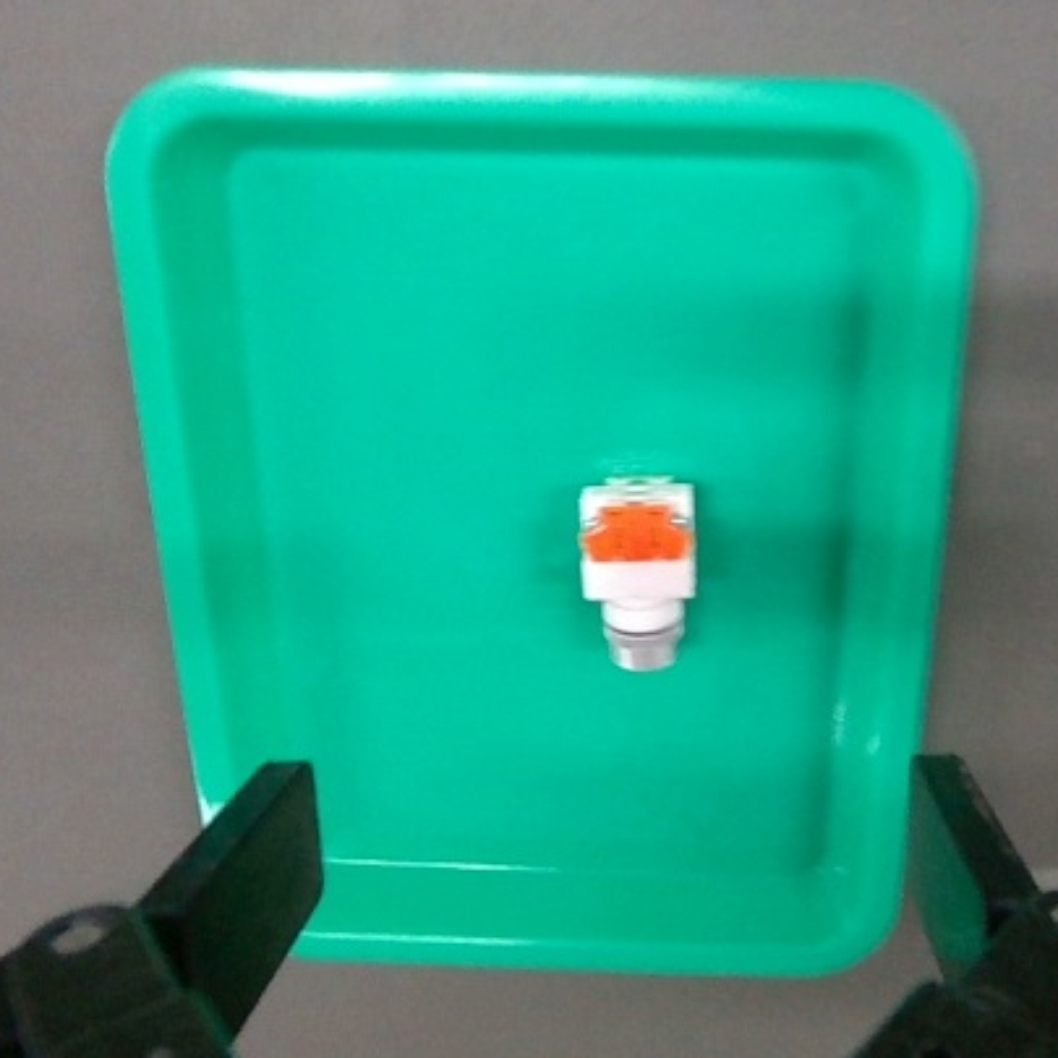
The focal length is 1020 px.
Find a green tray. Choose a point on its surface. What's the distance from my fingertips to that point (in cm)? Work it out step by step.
Where the fingertips would meet: at (618, 825), depth ~ 16.4 cm
Green tray: at (432, 301), depth ~ 34.1 cm
Ahead = object depth - fingertip depth = 34.1 - 16.4 = 17.7 cm
Right of the fingertips ~ -7.4 cm
Down from the fingertips ~ -11.0 cm
Distance = sqrt(ahead**2 + right**2 + down**2) = sqrt(17.7**2 + (-7.4)**2 + (-11.0)**2) = 22.1 cm
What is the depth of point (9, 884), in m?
0.421
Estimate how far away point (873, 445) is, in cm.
34.1
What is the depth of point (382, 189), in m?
0.329
